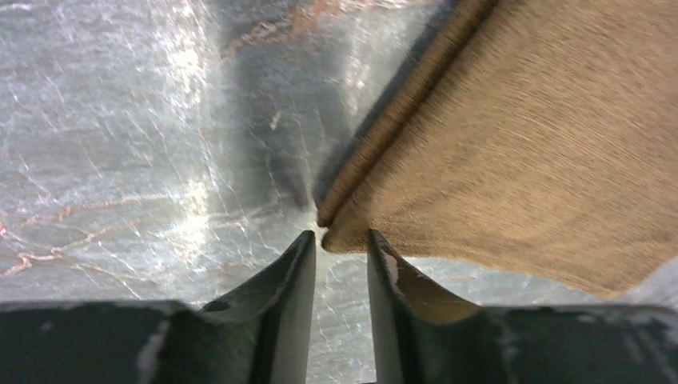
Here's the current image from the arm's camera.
[request] gripper to the plain brown soft-cloth napkin at column 509, row 174: go left or go right?
Options: right | left
[reply] right
[request] find the forward offset of the plain brown soft-cloth napkin at column 509, row 174 from the fingertips along the tool axis
No need to be exact.
[reply] 1 inch
